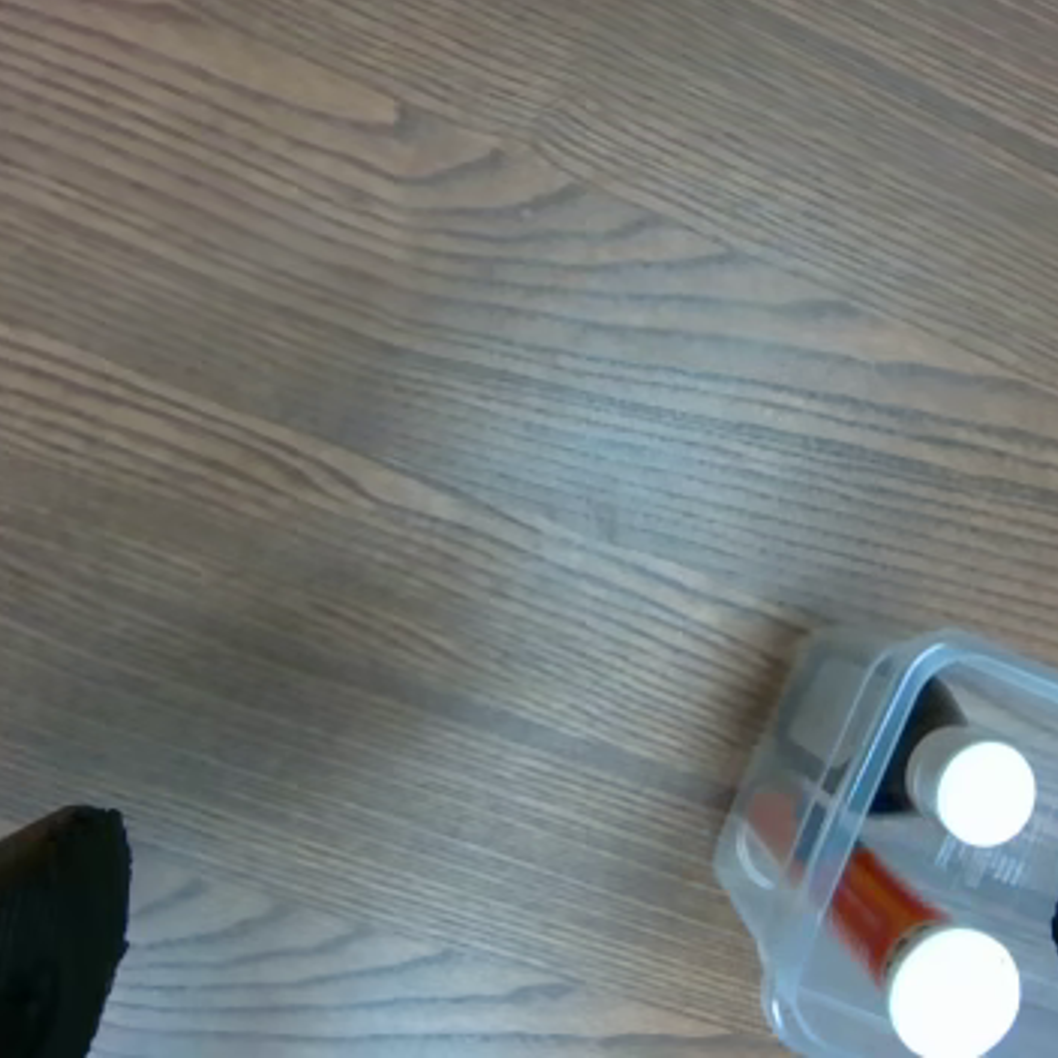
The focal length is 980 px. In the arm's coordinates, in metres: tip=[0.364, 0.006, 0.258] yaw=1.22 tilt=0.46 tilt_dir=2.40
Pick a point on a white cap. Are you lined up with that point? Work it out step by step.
White cap: pixel (951, 978)
Spot straight below the gripper: (450, 589)
Offset right in the picture ≈ 0.119 m
Offset up in the picture ≈ -0.085 m
Picture right, in the arm's axes = (cos(yaw), sin(yaw)) = (cos(1.22), sin(1.22)) = (0.344, 0.939)
Picture up, in the arm's axes = (-sin(yaw), cos(yaw)) = (-0.939, 0.344)
Move = offset right × picture right + offset up × picture up = 0.119 × (0.344, 0.939) + (-0.085) × (-0.939, 0.344) = (0.121, 0.083) m
Goal = tip + move = (0.364, 0.006) + (0.121, 0.083) = (0.485, 0.089) m
Distance to move = √(0.121² + 0.083²) = 0.147 m
Lined up (within 0.02 m)? 0.147 ≥ 0.02, so no
